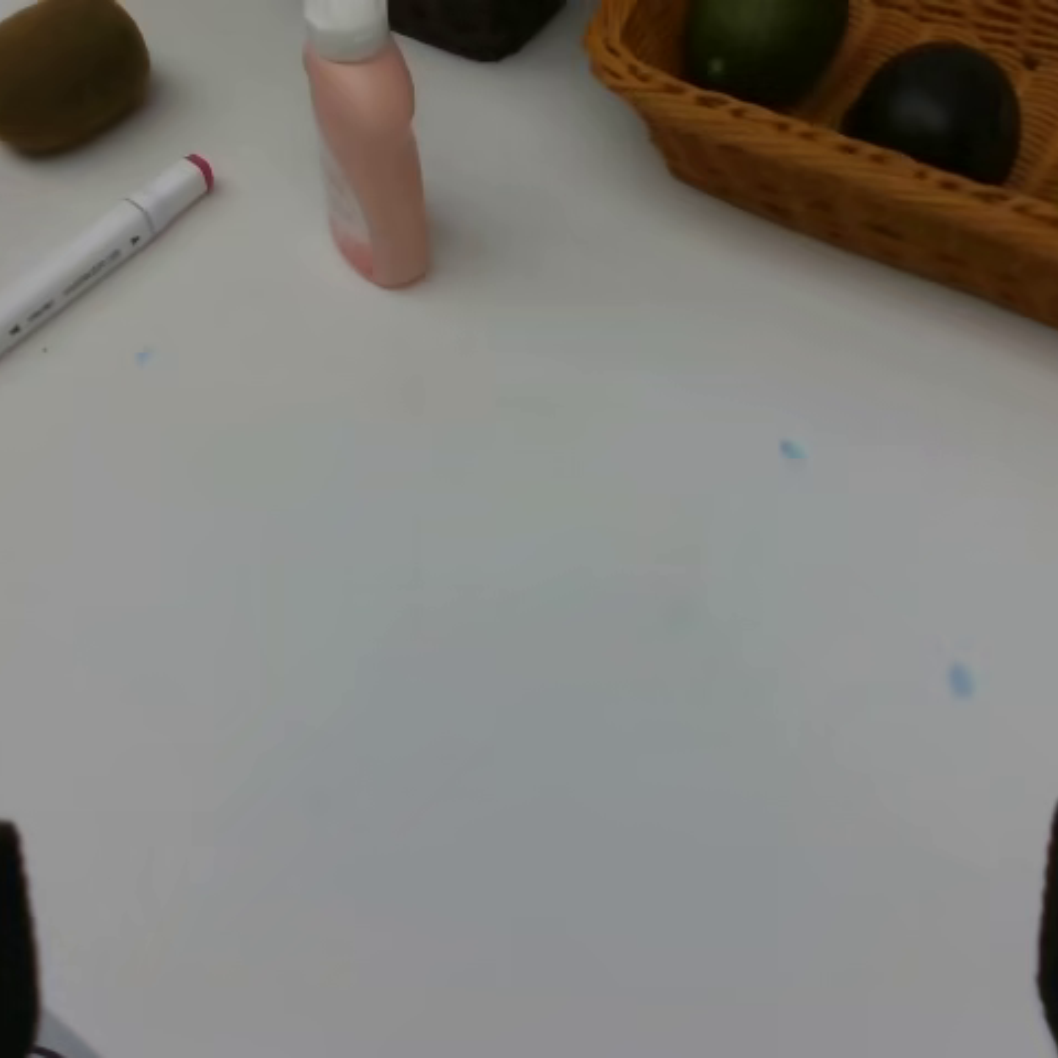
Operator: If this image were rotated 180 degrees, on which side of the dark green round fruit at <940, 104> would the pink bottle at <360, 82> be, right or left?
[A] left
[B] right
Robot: B
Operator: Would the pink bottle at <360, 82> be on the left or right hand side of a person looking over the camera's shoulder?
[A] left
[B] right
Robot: A
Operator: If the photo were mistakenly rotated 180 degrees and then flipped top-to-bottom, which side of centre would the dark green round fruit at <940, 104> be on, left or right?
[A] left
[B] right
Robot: A
